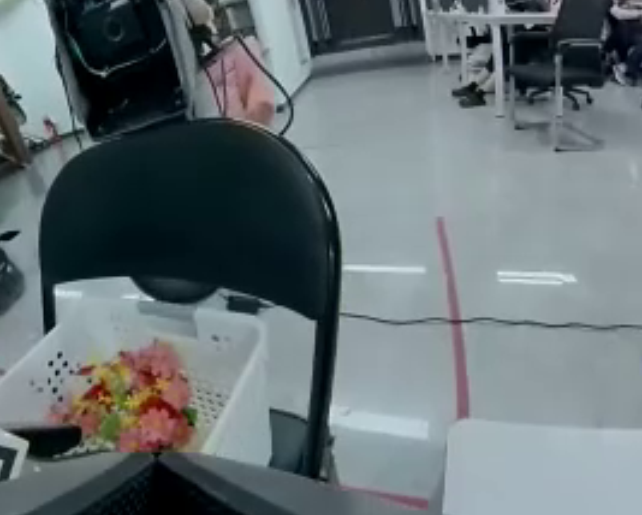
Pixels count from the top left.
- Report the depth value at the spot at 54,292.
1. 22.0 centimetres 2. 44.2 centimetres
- 2
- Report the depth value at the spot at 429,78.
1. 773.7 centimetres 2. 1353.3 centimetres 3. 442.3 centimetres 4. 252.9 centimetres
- 3
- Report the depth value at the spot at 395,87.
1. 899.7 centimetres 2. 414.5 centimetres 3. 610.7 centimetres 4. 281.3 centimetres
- 2
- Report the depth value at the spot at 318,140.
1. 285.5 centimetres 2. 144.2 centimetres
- 1
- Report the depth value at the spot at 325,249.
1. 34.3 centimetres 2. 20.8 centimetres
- 1
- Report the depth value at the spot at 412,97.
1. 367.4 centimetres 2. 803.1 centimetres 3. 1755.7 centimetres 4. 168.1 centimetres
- 1
